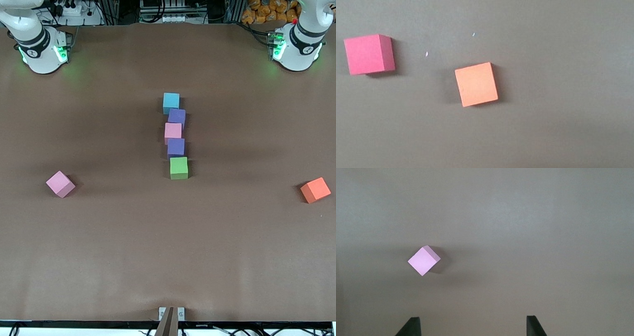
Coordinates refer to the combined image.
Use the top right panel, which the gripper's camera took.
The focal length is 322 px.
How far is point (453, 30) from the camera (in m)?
0.566
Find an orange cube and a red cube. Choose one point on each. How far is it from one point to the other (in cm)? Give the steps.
Orange cube: at (477, 84), depth ≈ 52.0 cm
Red cube: at (370, 53), depth ≈ 51.8 cm
Gap across the image ≈ 17.9 cm
Depth gap = 52.0 − 51.8 = 0.2 cm
Straight-line distance = √(gap across the image² + depth gap²) = √(17.9² + 0.2²) = 17.9 cm
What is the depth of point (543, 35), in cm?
56.4
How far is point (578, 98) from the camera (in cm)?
58.0
